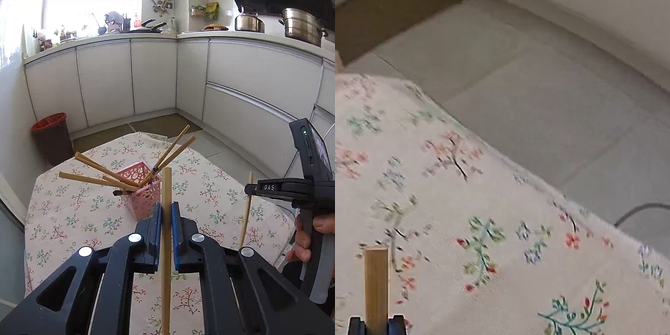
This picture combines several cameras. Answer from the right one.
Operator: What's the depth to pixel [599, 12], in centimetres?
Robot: 68.0 cm.
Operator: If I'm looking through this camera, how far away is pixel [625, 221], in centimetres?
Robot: 54.9 cm.
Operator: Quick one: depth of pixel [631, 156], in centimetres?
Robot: 62.0 cm.
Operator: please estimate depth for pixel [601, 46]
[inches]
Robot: 30.8 in.
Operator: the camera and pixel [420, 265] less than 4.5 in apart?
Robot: No.
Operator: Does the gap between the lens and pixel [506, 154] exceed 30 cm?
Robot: Yes.
